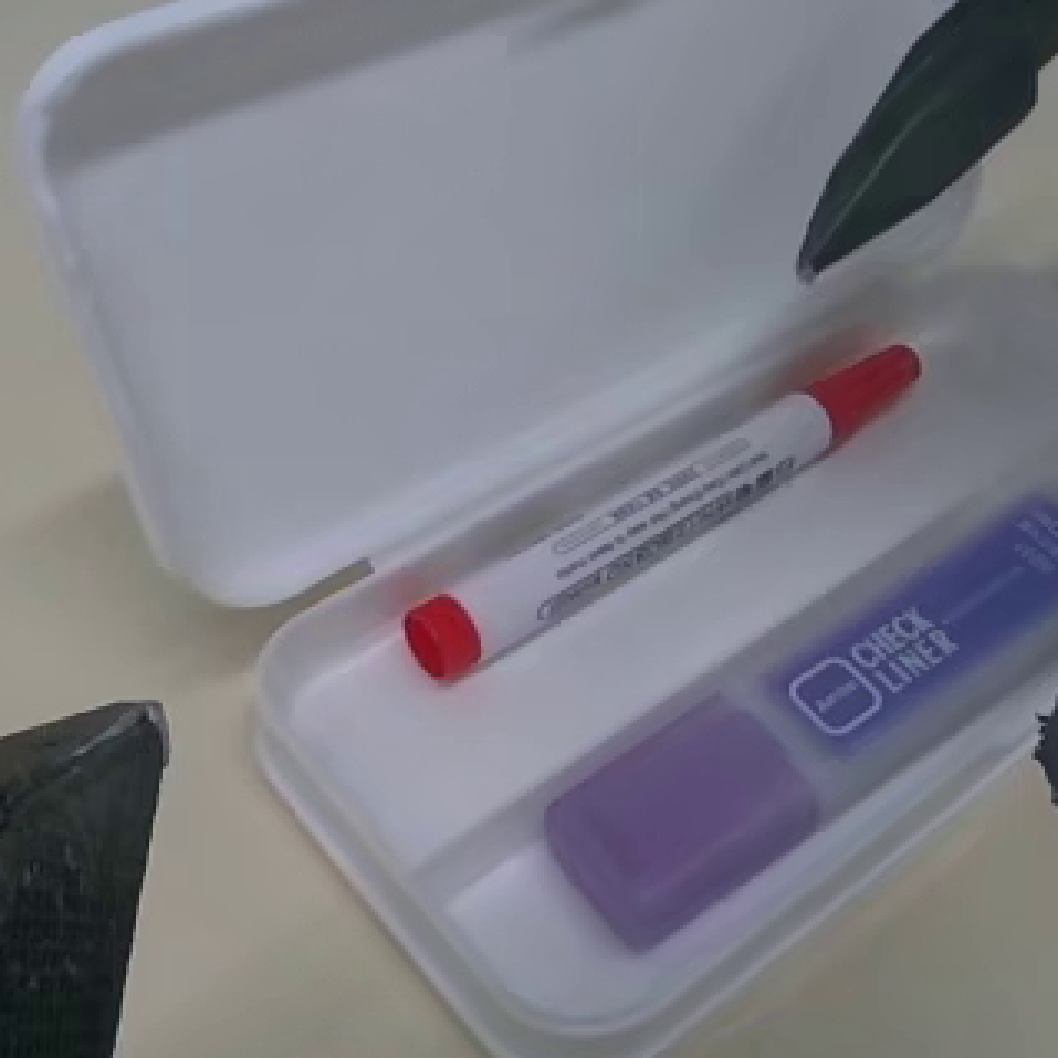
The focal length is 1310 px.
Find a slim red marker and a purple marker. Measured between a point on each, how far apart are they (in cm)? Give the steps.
Slim red marker: at (711, 485), depth ≈ 24.3 cm
Purple marker: at (747, 771), depth ≈ 19.7 cm
Offset in the image plane ≈ 4.8 cm
Depth offset = 24.3 − 19.7 = 4.6 cm
Distance = √(offset in the image plane² + depth offset²) = √(4.8² + 4.6²) = 6.6 cm
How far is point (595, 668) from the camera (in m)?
0.223
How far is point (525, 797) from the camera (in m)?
0.207
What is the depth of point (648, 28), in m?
0.212
